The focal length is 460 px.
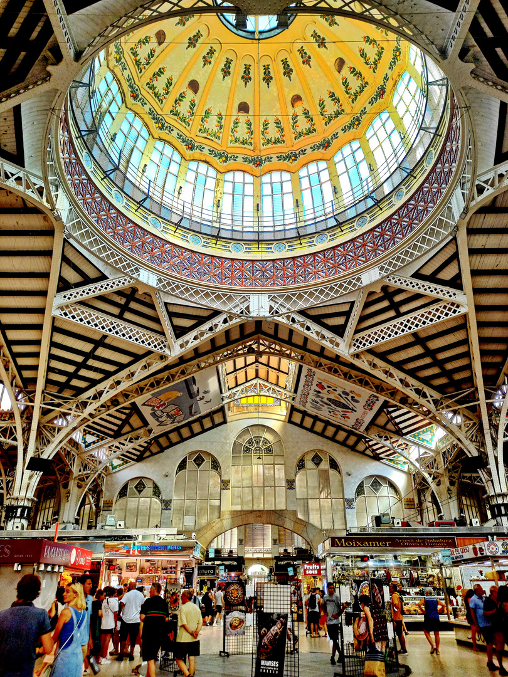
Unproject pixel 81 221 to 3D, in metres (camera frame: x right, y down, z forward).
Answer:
(-5.85, -3.96, 15.69)

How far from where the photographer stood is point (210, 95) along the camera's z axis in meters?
23.7

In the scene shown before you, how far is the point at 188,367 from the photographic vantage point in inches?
878

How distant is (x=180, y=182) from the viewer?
73.3ft

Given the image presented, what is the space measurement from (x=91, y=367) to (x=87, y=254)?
21.0 ft

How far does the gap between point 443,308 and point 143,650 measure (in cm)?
1433

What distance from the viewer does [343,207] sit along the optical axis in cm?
2142

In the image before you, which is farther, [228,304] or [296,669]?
[228,304]

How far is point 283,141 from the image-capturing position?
24.2 metres

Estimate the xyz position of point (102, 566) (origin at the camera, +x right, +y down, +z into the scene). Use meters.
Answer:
(-5.50, 8.27, 16.83)

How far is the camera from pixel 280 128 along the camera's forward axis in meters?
24.1

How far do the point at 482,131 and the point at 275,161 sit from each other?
13443mm

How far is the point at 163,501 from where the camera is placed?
101 feet

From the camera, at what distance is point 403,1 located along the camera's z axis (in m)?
8.52

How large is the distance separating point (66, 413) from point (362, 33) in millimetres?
21781

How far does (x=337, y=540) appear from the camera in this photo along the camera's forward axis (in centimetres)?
1591

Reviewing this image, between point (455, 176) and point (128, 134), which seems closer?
point (455, 176)

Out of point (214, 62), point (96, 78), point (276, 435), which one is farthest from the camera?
point (276, 435)

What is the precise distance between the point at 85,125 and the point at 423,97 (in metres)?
12.3

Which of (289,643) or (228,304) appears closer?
(289,643)

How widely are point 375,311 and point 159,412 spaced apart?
12.9 meters

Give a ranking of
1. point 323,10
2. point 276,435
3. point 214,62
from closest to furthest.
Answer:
point 323,10 < point 214,62 < point 276,435

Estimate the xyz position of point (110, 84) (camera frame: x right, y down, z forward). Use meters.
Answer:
(-5.73, -10.17, 18.55)
